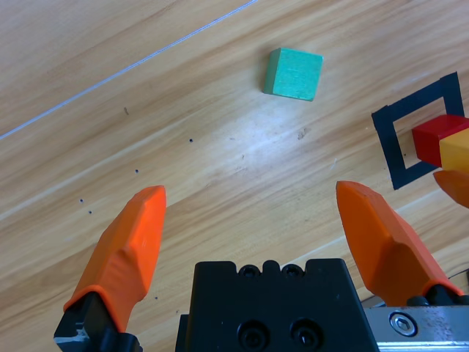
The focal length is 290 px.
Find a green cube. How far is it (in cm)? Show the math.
Position in the image: (293, 72)
Edge pixels: (289, 97), (297, 50)
Apparent size = √((297 − 289)² + (97 − 50)²) = 48 px
True size ≈ 4.0 cm
Depth = focal length × true size ÷ apparent size = 290 × 4.0 ÷ 48 = 24.2 cm
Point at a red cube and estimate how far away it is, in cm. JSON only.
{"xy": [432, 135], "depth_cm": 29.9}
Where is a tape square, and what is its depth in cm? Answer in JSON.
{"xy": [388, 143], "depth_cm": 33.0}
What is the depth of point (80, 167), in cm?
30.1
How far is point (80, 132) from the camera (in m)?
0.290
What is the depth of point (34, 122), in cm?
28.2
